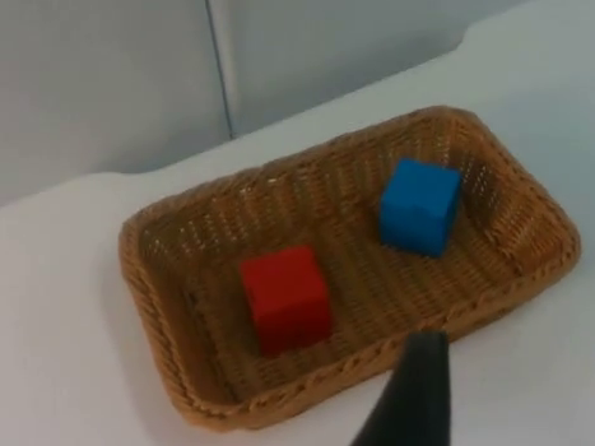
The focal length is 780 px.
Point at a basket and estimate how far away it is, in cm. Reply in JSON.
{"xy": [512, 242], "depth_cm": 60.6}
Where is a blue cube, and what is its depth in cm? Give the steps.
Location: (419, 200)
Opposite edges: (407, 248), (429, 163)
Size in the image = √((429 - 407)² + (248 - 163)²) = 88 px
Actual size ≈ 6.8 cm
Distance from the camera = focal length · actual size / size in the image = 780 · 6.8 / 88 = 60.3 cm
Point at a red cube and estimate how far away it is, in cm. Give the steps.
Location: (286, 287)
Opposite edges: (276, 253), (302, 347)
Size in the image = √((302 - 276)² + (347 - 253)²) = 98 px
Actual size ≈ 6.7 cm
Distance from the camera = focal length · actual size / size in the image = 780 · 6.7 / 98 = 53.3 cm
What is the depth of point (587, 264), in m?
0.62
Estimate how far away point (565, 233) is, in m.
0.56
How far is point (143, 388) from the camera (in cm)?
53.2
